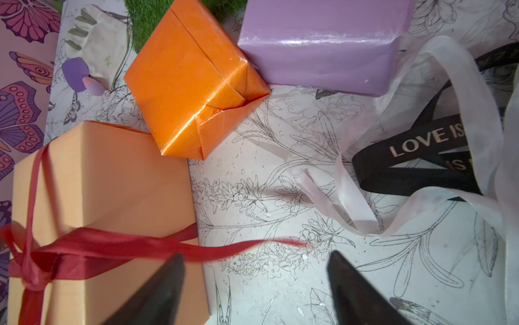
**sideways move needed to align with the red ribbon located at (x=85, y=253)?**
143mm left.

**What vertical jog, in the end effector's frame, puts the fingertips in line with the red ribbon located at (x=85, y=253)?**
46mm down.

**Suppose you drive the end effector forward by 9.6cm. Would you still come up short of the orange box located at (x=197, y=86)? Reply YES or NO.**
YES.

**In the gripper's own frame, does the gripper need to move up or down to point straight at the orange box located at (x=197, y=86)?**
Up.

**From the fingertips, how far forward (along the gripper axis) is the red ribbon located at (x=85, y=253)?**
40mm.

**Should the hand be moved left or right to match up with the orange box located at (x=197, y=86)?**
Left.

